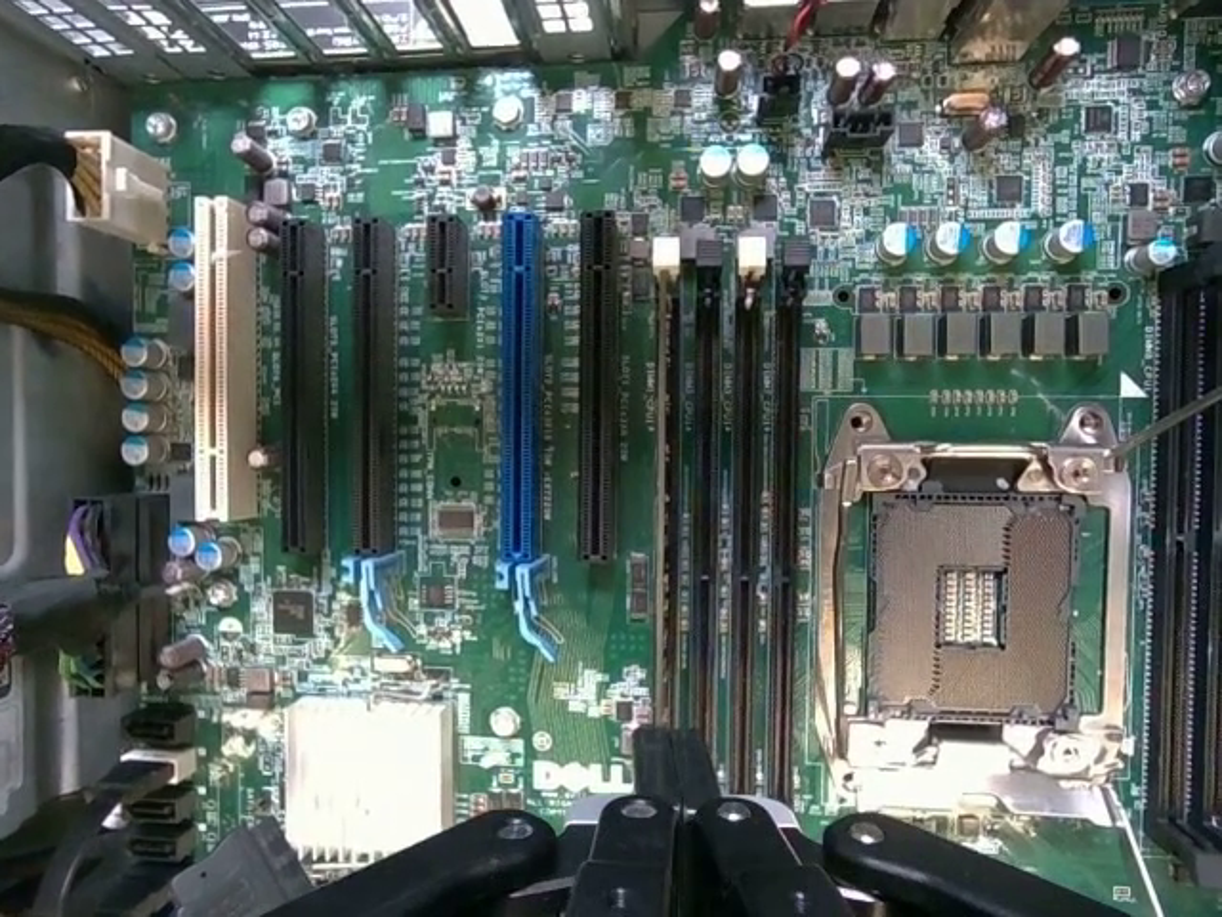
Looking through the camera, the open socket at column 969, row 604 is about 192 mm away.
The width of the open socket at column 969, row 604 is 77 mm.
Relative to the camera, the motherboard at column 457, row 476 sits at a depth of 206 mm.
